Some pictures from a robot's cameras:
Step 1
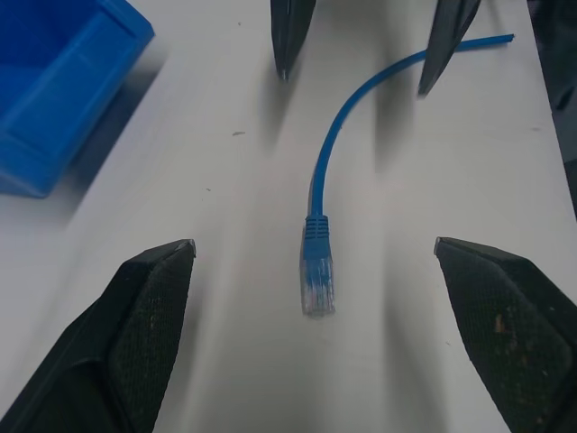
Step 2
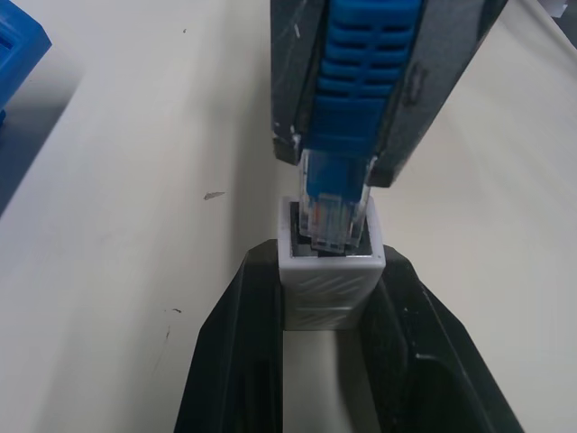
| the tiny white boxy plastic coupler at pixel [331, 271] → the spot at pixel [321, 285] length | 0.5 cm. |
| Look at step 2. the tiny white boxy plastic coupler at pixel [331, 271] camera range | 6.8 cm. |
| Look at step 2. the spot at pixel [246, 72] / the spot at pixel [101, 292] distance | 11.4 cm. |
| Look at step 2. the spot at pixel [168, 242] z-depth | 10.7 cm. |
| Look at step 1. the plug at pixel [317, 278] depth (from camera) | 14.5 cm. |
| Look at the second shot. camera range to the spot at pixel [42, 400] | 8.2 cm. |
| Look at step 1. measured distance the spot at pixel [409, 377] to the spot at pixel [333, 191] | 8.4 cm. |
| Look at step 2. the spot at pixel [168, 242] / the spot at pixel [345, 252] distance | 6.1 cm. |
